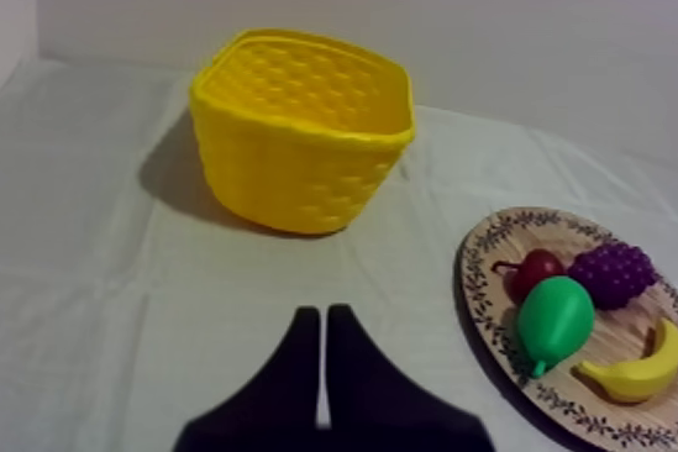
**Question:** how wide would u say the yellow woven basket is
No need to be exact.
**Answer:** 7 inches

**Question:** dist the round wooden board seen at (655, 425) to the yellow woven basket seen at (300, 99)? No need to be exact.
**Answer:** 20 inches

